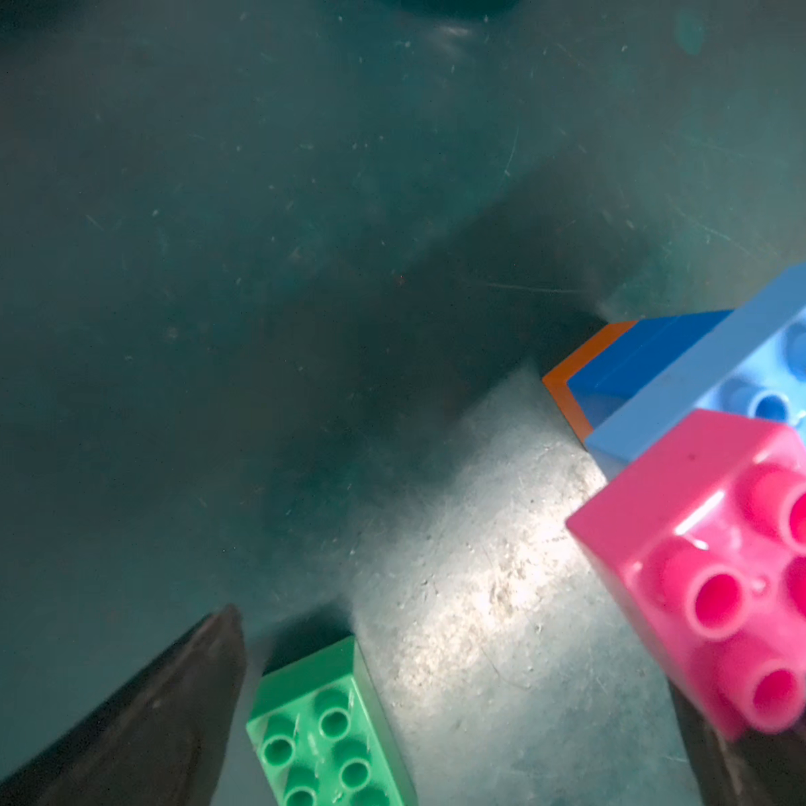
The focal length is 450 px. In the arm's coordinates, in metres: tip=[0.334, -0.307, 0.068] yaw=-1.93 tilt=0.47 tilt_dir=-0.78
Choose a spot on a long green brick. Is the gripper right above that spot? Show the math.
Long green brick: at (320, 729)
Where the gripper would land: (425, 547)
Gap right in the picture ≈ -0.032 m
Gap up in the picture ≈ -0.038 m
Picture right, in the arm's axes = (cos(yaw), sin(yaw)) = (cos(-1.93), sin(-1.93)) = (-0.352, -0.936)
Picture up, in the arm's axes = (-sin(yaw), cos(yaw)) = (0.936, -0.352)
Move = gap right × picture right + gap up × picture up = -0.032 × (-0.352, -0.936) + (-0.038) × (0.936, -0.352) = (-0.024, 0.043) m
New position = tip + move = (0.334, -0.307) + (-0.024, 0.043) = (0.310, -0.264) m
Length of the move = √((-0.024)² + 0.043²) = 0.049 m
Lined up (within 0.02 m)? 0.049 ≥ 0.02, so no
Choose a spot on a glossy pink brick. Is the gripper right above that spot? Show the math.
Glossy pink brick: at (714, 535)
Where the gripper would land: (425, 547)
Gap right in the picture ≈ 0.027 m
Gap up in the picture ≈ 0.034 m
Picture right, in the arm's axes = (cos(yaw), sin(yaw)) = (cos(-1.93), sin(-1.93)) = (-0.352, -0.936)
Picture up, in the arm's axes = (-sin(yaw), cos(yaw)) = (0.936, -0.352)
Move = gap right × picture right + gap up × picture up = 0.027 × (-0.352, -0.936) + 0.034 × (0.936, -0.352) = (0.022, -0.037) m
New position = tip + move = (0.334, -0.307) + (0.022, -0.037) = (0.356, -0.344) m
Length of the move = √(0.022² + (-0.037)²) = 0.043 m
Lined up (within 0.02 m)? 0.043 ≥ 0.02, so no
